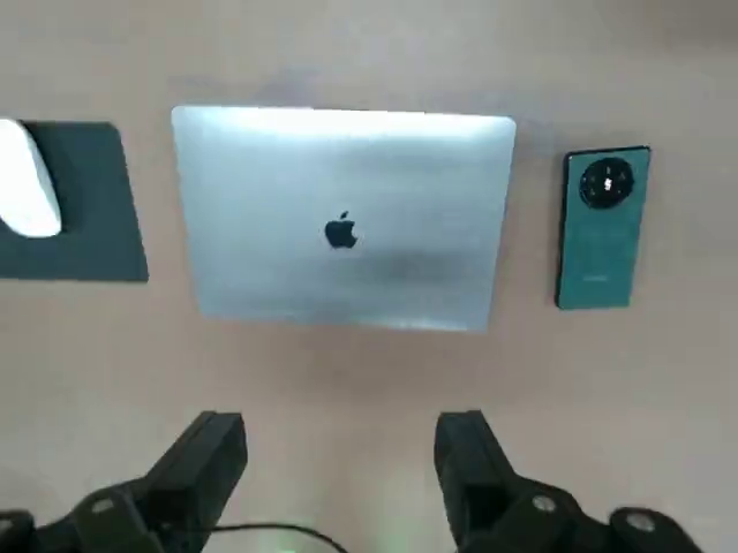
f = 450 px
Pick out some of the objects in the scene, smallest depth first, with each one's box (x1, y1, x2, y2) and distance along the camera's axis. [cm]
1. green smartphone: [556, 146, 652, 310]; 39.4 cm
2. silver laptop: [172, 106, 515, 331]; 42.3 cm
3. white computer mouse: [0, 119, 62, 238]; 42.6 cm
4. dark gray mouse pad: [0, 122, 149, 282]; 45.9 cm

